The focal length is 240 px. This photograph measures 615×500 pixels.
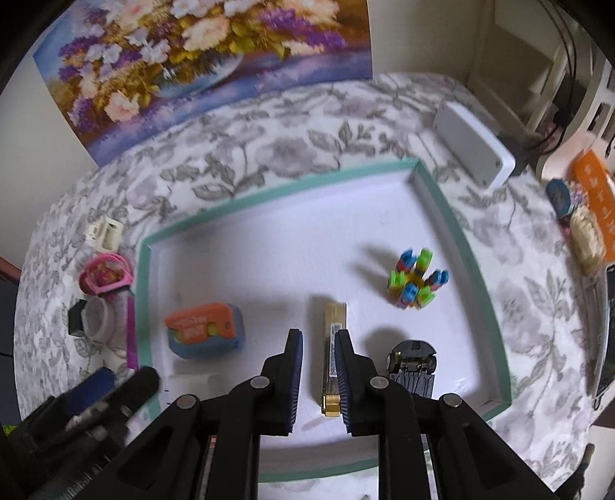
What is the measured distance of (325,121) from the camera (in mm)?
280

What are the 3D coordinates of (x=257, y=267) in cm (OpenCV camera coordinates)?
(-4.4, 1.5, 21.2)

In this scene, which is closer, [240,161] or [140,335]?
[140,335]

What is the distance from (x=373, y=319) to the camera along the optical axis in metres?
0.179

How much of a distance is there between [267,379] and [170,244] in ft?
0.704

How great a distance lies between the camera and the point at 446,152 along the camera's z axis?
24.5cm

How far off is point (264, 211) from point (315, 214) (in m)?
0.049

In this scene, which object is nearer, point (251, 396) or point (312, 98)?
point (251, 396)

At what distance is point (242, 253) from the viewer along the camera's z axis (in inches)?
8.68

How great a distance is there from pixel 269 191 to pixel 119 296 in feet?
0.742

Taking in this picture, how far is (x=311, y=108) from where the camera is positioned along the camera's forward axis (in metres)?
0.306

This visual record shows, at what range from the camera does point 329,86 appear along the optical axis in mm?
330

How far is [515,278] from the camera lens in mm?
172

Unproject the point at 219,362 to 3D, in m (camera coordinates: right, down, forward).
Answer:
(-0.076, 0.095, 0.181)

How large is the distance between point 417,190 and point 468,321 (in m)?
0.134

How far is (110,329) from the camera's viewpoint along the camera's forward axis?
0.702ft

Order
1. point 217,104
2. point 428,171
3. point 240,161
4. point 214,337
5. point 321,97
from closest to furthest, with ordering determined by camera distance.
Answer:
point 214,337, point 428,171, point 240,161, point 321,97, point 217,104
